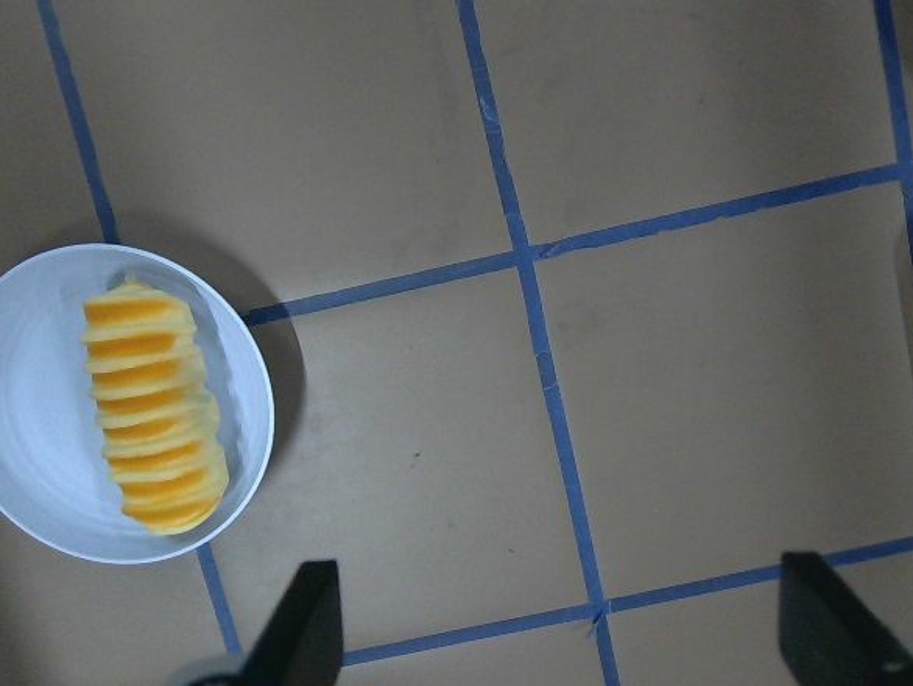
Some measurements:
How far forward is the plate at (59, 495), measured from the fingertips along where the gripper points? Use centimeters. Approximately 29.5 centimetres.
how much do we shift the wrist sideways to center the fingers on the plate at (59, 495)
Use centimeters. Left by 29.7 centimetres.
